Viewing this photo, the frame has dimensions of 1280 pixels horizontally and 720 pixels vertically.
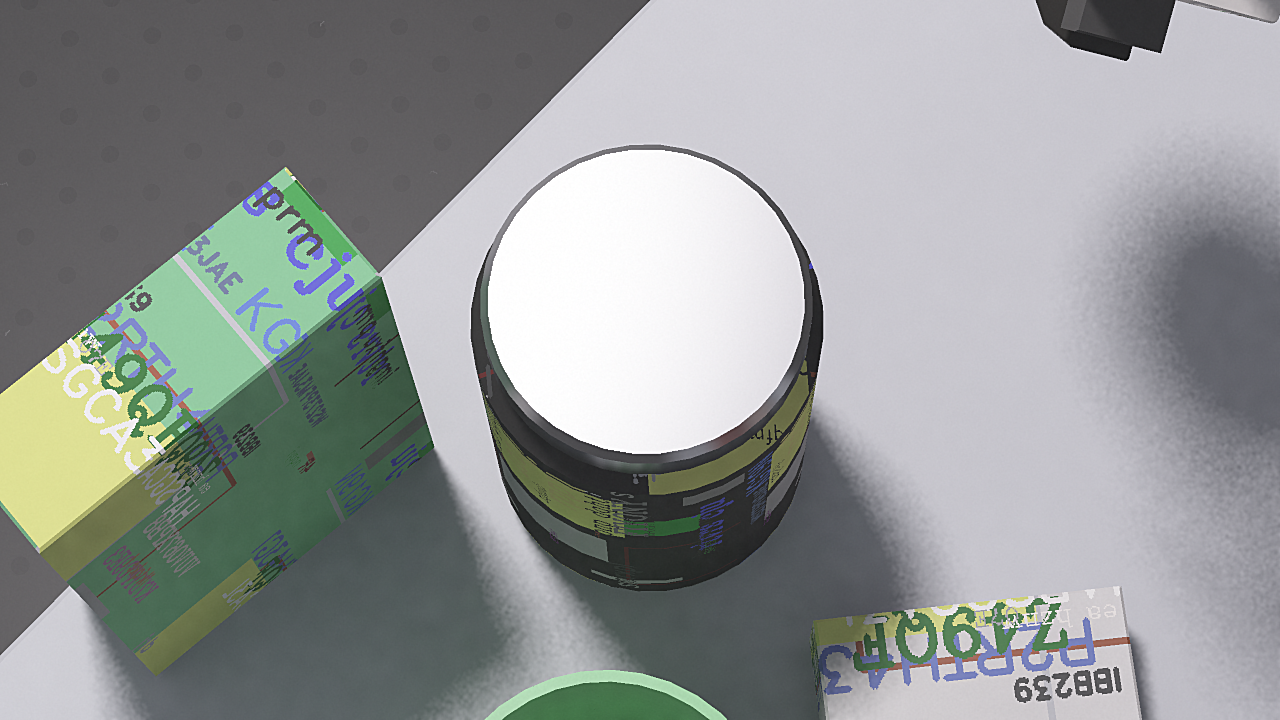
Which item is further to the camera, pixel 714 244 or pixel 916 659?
pixel 916 659

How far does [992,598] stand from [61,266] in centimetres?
89.0

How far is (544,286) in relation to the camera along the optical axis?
30.03 inches

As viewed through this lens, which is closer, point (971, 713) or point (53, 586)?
point (971, 713)

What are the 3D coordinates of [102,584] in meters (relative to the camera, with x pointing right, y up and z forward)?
(-0.131, -0.055, 0.780)

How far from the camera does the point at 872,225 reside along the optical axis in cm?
92.0

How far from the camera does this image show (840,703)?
2.800 feet

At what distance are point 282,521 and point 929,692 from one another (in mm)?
178

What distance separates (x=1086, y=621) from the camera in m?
0.859

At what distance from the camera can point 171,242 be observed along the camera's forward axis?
66.17 inches

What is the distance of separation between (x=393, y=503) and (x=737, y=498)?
0.136 m

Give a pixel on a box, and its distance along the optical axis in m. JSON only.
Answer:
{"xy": [212, 423], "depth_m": 0.739}

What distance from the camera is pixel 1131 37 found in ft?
2.178

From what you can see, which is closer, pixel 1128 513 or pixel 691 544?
pixel 691 544

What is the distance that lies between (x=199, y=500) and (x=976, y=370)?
0.792ft

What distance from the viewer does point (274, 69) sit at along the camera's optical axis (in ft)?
5.594

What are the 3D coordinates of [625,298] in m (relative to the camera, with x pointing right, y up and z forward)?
(-0.003, 0.015, 0.762)

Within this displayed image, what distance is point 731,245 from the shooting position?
765 mm
